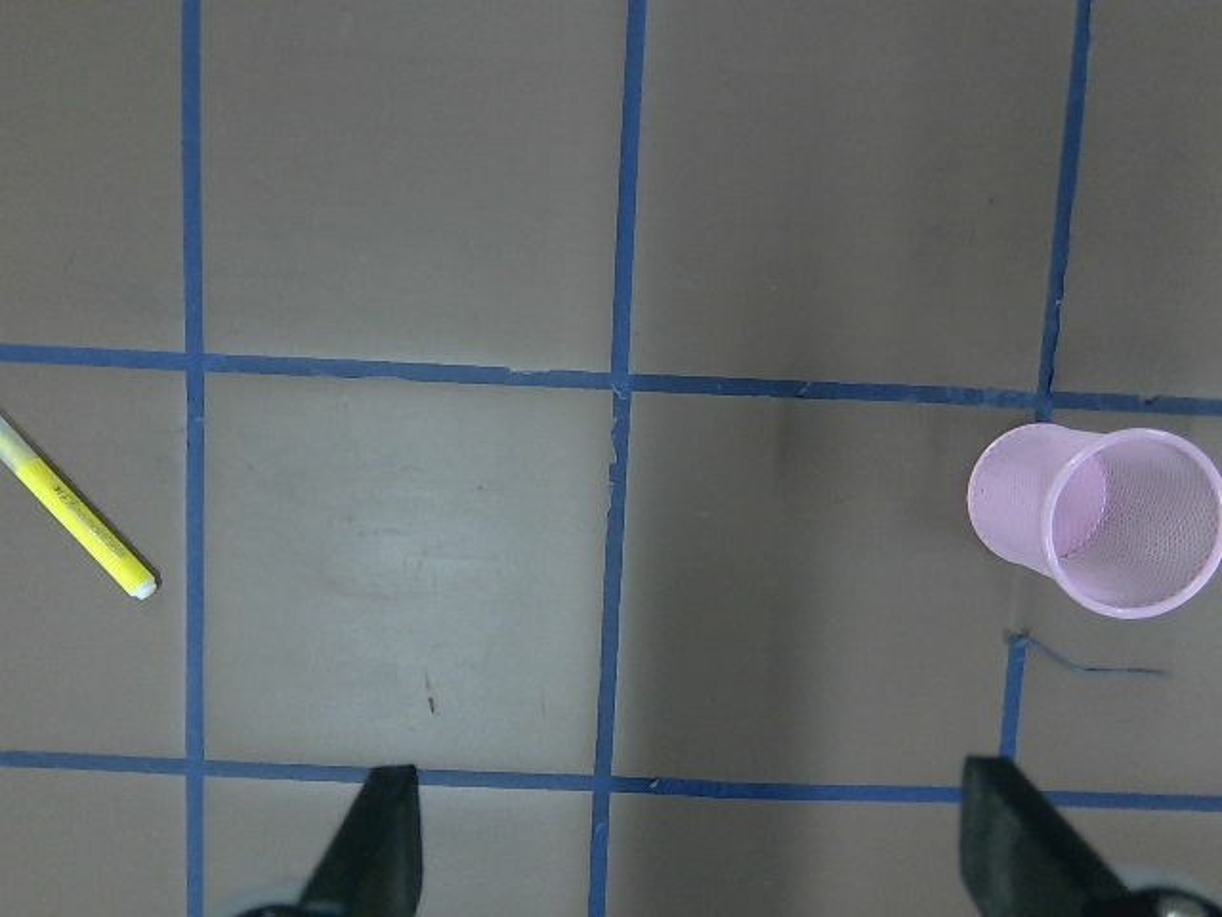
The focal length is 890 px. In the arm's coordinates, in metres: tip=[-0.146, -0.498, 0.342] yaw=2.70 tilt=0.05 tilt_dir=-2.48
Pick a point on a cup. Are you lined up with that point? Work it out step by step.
Cup: at (1096, 522)
Spot straight below the gripper: (629, 519)
Error right in the picture: about 0.270 m
Error up in the picture: about -0.006 m
Picture right, in the arm's axes = (cos(yaw), sin(yaw)) = (cos(2.70), sin(2.70)) = (-0.904, 0.427)
Picture up, in the arm's axes = (-sin(yaw), cos(yaw)) = (-0.427, -0.904)
Move = error right * picture right + error up * picture up = 0.270 * (-0.904, 0.427) + (-0.006) * (-0.427, -0.904) = (-0.242, 0.121) m
New position = tip + move = (-0.146, -0.498) + (-0.242, 0.121) = (-0.388, -0.377) m
Distance to move = sqrt((-0.242)^2 + 0.121^2) = 0.271 m
Lined up (within 0.02 m)? 0.271 >= 0.02, so no
